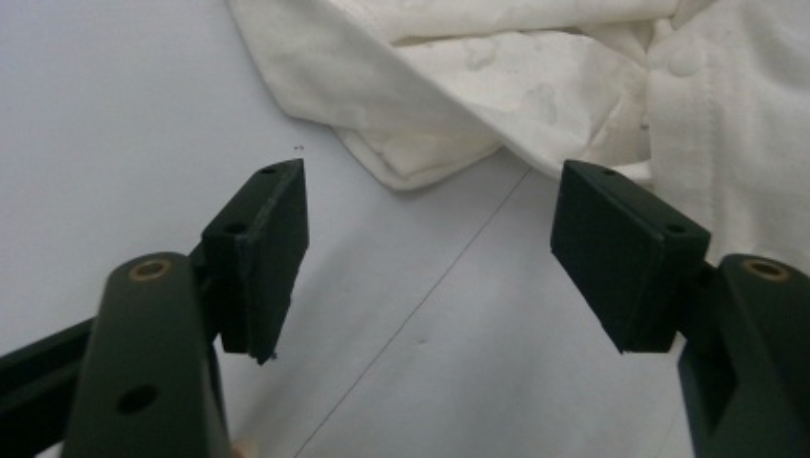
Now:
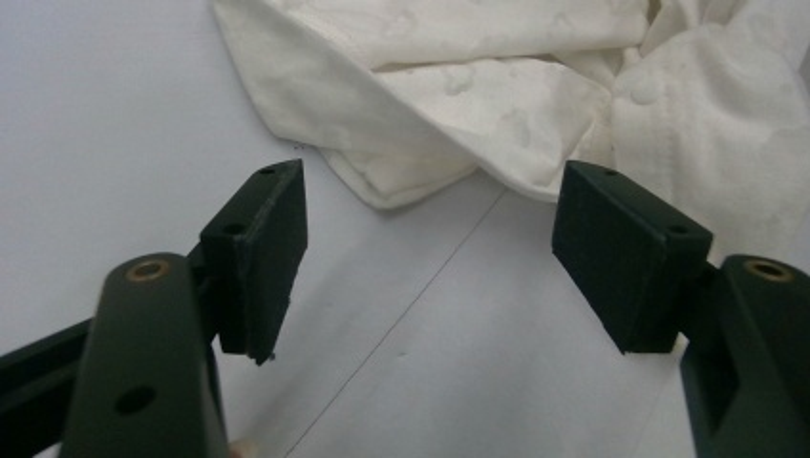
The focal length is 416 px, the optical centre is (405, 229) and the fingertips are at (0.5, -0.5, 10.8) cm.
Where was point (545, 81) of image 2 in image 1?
[572, 54]
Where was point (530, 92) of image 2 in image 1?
[556, 66]
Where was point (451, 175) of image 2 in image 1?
[473, 154]
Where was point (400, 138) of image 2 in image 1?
[420, 115]
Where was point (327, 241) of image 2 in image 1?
[344, 224]
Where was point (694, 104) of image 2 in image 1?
[740, 74]
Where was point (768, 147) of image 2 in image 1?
out of view
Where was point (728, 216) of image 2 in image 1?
[775, 196]
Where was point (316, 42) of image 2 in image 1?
[330, 14]
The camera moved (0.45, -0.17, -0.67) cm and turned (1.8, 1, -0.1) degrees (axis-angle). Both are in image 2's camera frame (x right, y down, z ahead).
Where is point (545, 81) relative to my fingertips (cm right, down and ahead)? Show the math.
In image 1: (572, 54)
Lens distortion: small
Without the rotation = (572, 54) rotated by (-1.8, -1, 0.1) degrees = (562, 71)
Shift in x = 562 - 545 = 17 px
Pixels from centre = 562 - 405 = 157 px
Depth = (focal length * move right - pixels from centre * move ahead) / shift = (416 * 0.45 - 157 * (-0.67)) / 17 = (187.2 - (-105.19)) / 17 = 292.39 / 17 = 17.2 cm
Right of the camera = (x - centre x) * depth / focal length = (545 - 405) * 17.2 / 416 = 5.8 cm
Down from the camera = (y - centre y) * depth / focal length = (81 - 229) * 17.2 / 416 = -6.1 cm
Offset = (right, down, depth) - fingertips = (5.8, -6.1, 17.2) - (0.5, -0.5, 10.8) = (5.3, -5.6, 6.4) cm
Between the fingers? no
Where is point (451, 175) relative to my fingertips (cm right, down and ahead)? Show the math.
In image 1: (473, 154)
Lens distortion: small
Without the rotation = (473, 154) rotated by (-1.8, -1, 0.1) degrees = (465, 168)
Shift in x = 465 - 451 = 14 px
Pixels from centre = 465 - 405 = 60 px
Depth = (focal length * move right - pixels from centre * move ahead) / shift = (416 * 0.45 - 60 * (-0.67)) / 14 = (187.2 - (-40.2)) / 14 = 227.4 / 14 = 16.2 cm
Right of the camera = (x - centre x) * depth / focal length = (451 - 405) * 16.2 / 416 = 1.8 cm
Down from the camera = (y - centre y) * depth / focal length = (175 - 229) * 16.2 / 416 = -2.1 cm
Offset = (right, down, depth) - fingertips = (1.8, -2.1, 16.2) - (0.5, -0.5, 10.8) = (1.3, -1.6, 5.4) cm
Between the fingers? no
